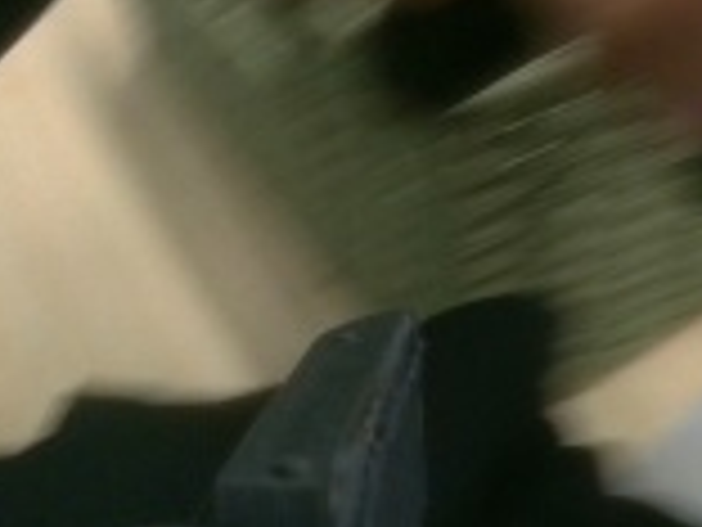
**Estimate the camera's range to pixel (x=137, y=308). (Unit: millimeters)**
346 mm

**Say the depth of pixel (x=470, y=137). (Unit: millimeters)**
231 mm

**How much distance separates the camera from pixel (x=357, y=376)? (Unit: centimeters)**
8.8 cm

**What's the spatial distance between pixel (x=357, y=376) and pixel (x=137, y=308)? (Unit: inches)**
10.5 in

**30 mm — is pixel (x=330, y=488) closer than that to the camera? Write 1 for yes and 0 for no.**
0

